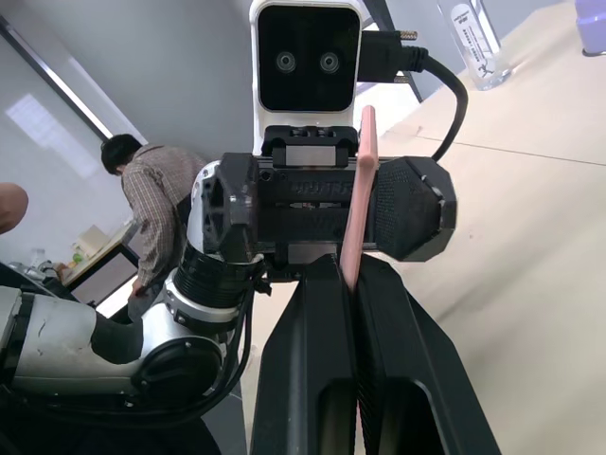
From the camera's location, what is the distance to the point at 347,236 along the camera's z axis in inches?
3.14

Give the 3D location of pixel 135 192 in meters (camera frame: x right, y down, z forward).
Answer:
(-0.500, -0.107, 1.117)

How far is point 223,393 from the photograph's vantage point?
30.7 centimetres

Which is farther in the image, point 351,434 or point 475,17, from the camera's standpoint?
point 475,17

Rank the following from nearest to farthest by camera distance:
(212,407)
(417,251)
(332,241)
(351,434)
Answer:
(351,434) → (417,251) → (332,241) → (212,407)

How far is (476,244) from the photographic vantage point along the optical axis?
1.099ft

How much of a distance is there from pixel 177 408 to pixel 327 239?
0.240 meters

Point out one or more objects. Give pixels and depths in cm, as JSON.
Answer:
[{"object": "pink strap", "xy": [360, 198], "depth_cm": 7.7}]

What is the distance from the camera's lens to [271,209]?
141mm

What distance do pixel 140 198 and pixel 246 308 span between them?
93.5 centimetres

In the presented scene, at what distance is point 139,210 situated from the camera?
1108 mm

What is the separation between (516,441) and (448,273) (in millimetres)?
150

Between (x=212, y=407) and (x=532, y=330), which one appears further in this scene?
(x=212, y=407)

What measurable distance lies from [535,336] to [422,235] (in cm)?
20.1

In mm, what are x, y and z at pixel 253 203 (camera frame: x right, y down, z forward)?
(-13, -7, 103)

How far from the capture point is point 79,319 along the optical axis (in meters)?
0.272

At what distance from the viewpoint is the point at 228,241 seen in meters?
0.108

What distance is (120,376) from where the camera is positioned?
10.72 inches
